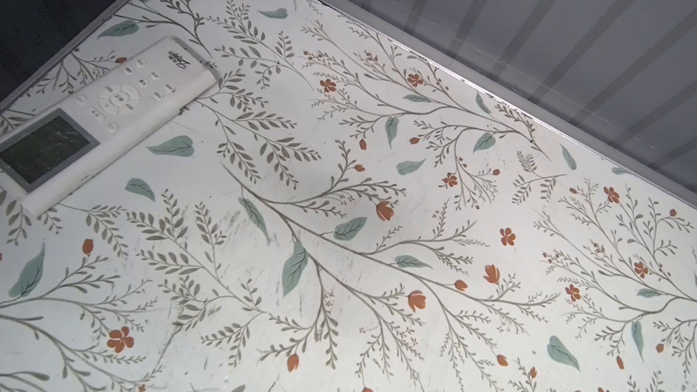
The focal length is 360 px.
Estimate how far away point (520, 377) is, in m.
0.279
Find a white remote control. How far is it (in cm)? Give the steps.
Pixel: (76, 137)
Edges: (77, 91), (118, 157)
Size in pixels = √((118 - 77)² + (157 - 91)²) = 78 px
Real size ≈ 5.5 cm
Depth = focal length × real size / size in pixels = 360 × 5.5 / 78 = 25.4 cm
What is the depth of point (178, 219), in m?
0.259
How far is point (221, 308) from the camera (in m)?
0.245
